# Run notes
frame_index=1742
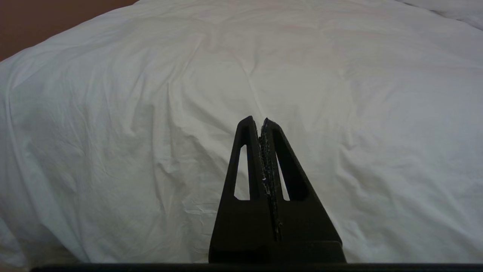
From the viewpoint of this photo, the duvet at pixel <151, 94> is 15.9 inches away.
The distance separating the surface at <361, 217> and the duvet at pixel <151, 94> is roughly 15.3 inches.
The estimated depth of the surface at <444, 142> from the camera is 14.3 inches.
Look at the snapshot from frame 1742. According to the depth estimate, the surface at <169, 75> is 16.8 inches from the camera.
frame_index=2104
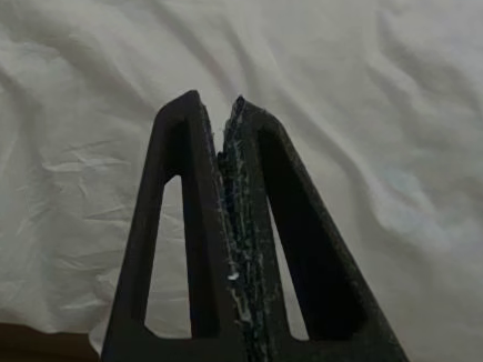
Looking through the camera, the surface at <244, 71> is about 20.9 inches away.
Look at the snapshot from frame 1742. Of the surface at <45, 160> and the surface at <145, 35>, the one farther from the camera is the surface at <145, 35>.
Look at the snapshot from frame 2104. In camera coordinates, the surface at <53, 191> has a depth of 23.0 inches.
